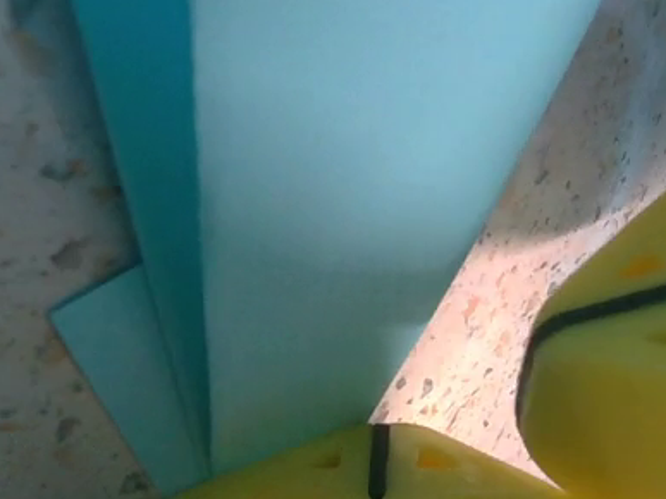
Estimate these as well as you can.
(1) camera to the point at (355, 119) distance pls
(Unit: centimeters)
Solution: 5 centimeters
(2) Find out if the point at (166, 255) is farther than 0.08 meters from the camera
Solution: no
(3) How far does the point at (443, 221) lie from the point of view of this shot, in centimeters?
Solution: 7 centimeters
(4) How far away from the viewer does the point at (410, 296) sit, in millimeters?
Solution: 72 millimeters
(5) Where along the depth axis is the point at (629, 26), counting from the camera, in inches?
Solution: 4 inches
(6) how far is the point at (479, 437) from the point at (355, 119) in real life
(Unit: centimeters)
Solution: 9 centimeters
